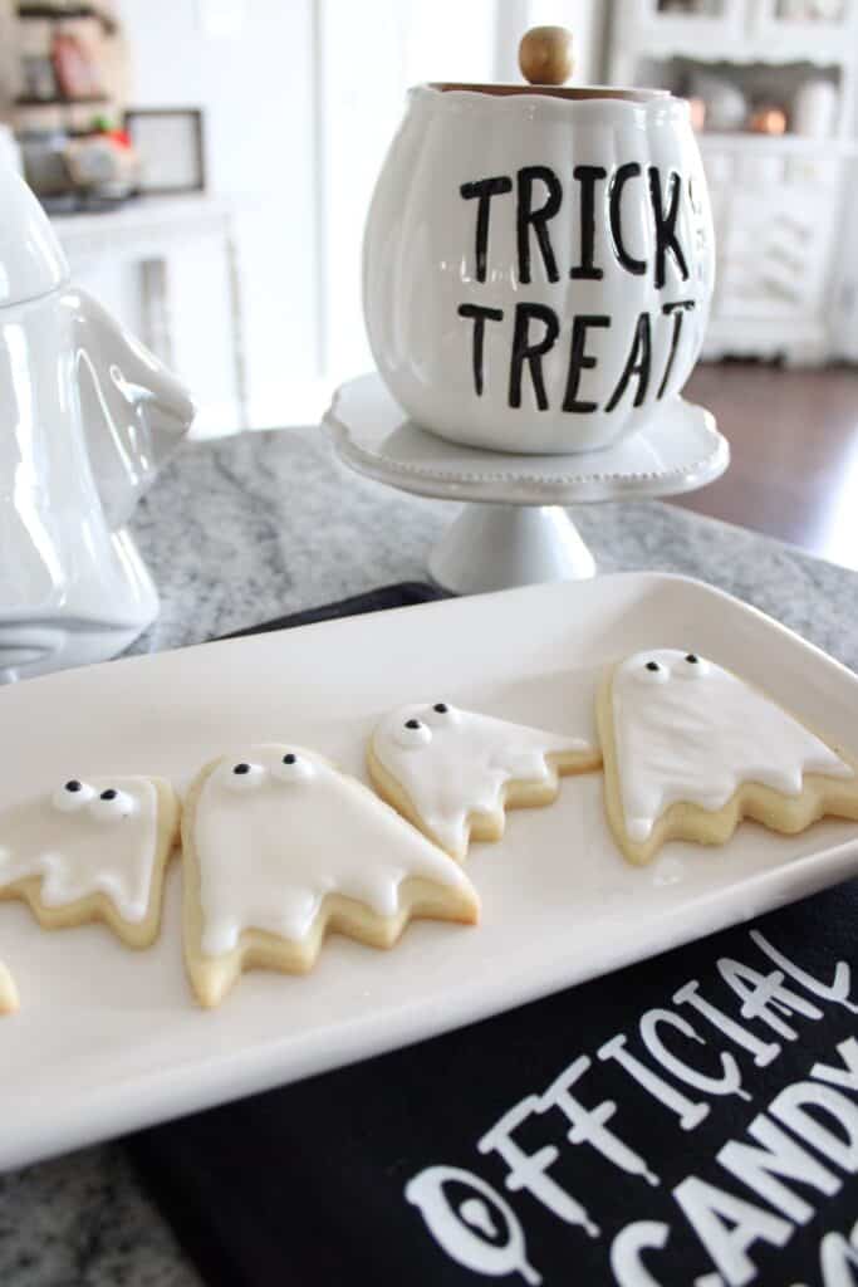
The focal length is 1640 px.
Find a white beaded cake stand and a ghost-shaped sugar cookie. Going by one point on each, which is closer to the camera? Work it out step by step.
White beaded cake stand: pixel (516, 485), depth ~ 70.1 cm
Ghost-shaped sugar cookie: pixel (300, 866), depth ~ 54.0 cm
Compare the depths: 54.0 < 70.1
Answer: ghost-shaped sugar cookie
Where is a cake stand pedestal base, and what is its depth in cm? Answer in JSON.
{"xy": [510, 548], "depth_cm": 76.1}
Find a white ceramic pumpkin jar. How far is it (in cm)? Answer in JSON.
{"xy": [538, 264], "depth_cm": 67.9}
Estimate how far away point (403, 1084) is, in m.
0.514
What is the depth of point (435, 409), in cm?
72.3
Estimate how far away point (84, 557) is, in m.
0.662
